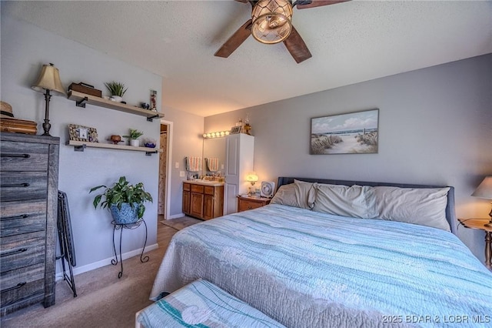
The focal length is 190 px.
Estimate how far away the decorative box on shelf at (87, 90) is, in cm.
203.5
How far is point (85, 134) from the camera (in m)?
2.084
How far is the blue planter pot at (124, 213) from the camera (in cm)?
207.6
